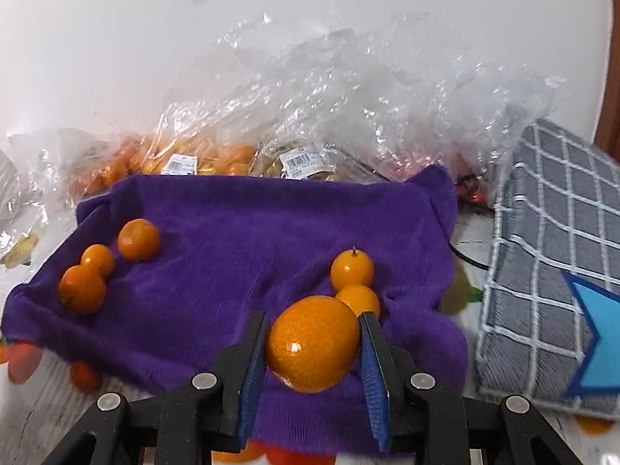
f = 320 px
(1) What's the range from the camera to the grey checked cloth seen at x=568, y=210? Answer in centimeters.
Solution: 23.4 cm.
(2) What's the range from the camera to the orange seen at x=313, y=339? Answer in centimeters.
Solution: 9.9 cm.
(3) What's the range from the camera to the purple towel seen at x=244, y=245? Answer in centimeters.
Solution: 28.4 cm.
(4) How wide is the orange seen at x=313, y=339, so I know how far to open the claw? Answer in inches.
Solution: 1.3 in.
